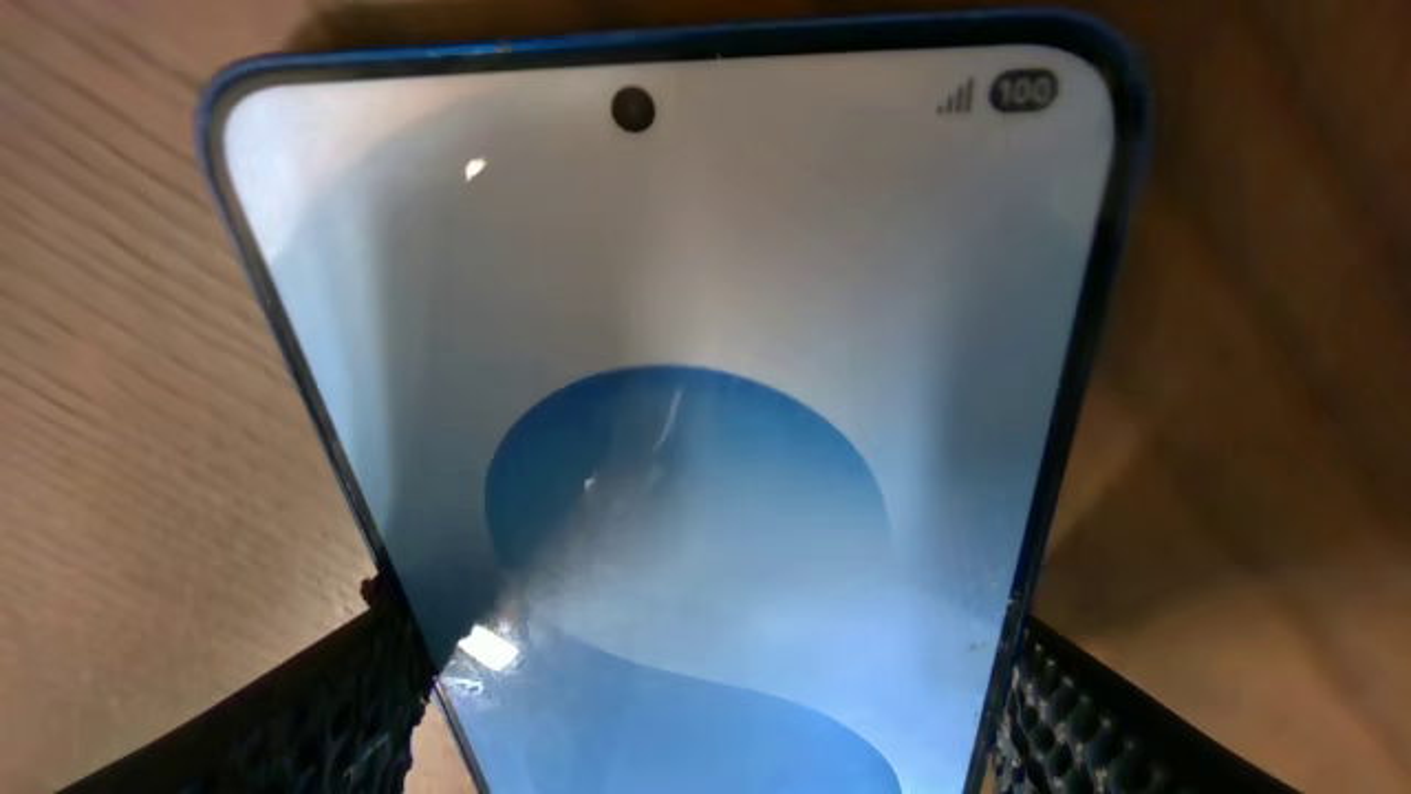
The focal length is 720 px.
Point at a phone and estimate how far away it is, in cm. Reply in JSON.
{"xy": [684, 272], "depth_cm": 6.1}
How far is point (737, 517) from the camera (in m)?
0.075
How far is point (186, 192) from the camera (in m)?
0.072
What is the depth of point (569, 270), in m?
0.062
